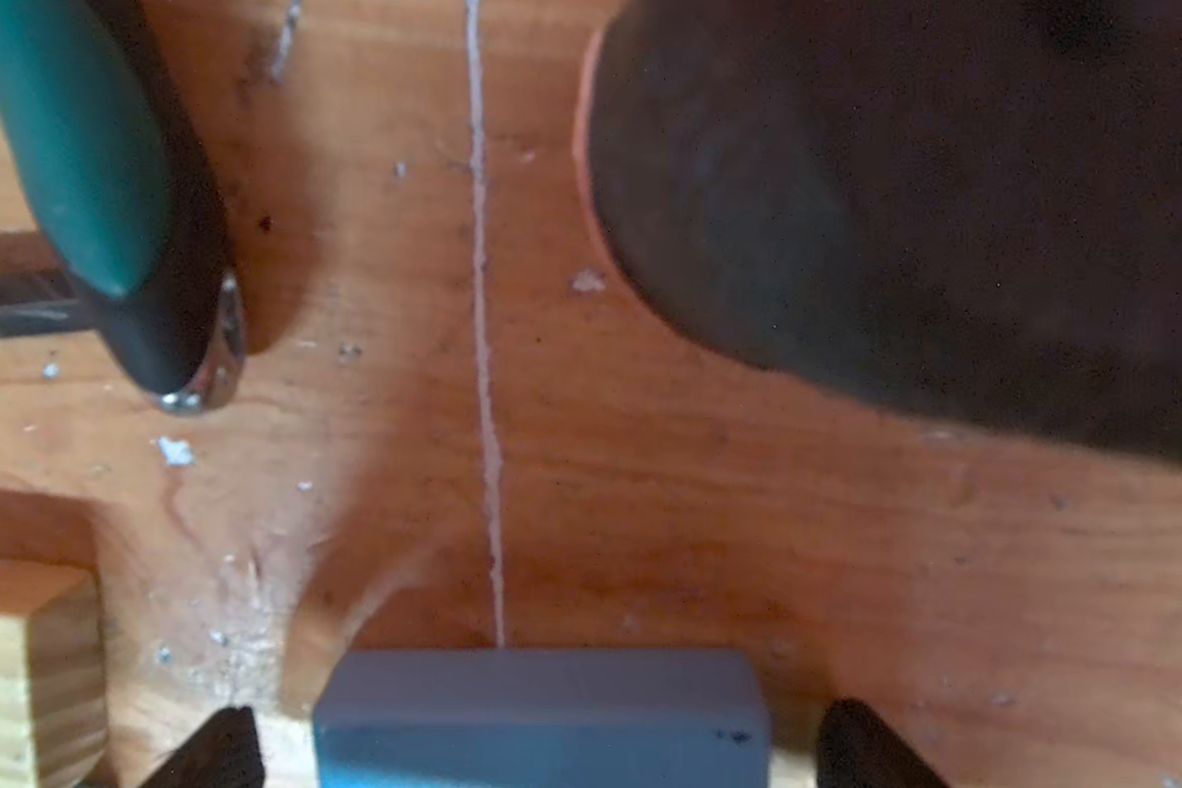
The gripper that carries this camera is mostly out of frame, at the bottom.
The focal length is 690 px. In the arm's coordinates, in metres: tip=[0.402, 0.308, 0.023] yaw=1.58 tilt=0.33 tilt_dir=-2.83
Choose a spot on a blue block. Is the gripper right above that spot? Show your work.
Blue block: at (535, 787)
Going straight down, the gripper lands at: (547, 743)
Offset right in the image ~ -0.001 m
Offset up in the image ~ 0.001 m
Image right, in the arm's axes = (cos(yaw), sin(yaw)) = (cos(1.58), sin(1.58)) = (-0.009, 1.000)
Image up, in the arm's axes = (-sin(yaw), cos(yaw)) = (-1.000, -0.009)
Move = offset right * image right + offset up * image up = -0.001 * (-0.009, 1.000) + 0.001 * (-1.000, -0.009) = (-0.001, -0.001) m
Goal = tip + move = (0.402, 0.308) + (-0.001, -0.001) = (0.401, 0.307) m
Length of the move = sqrt((-0.001)**2 + (-0.001)**2) = 0.001 m
Lined up (within 0.02 m)? 0.001 < 0.02, so yes
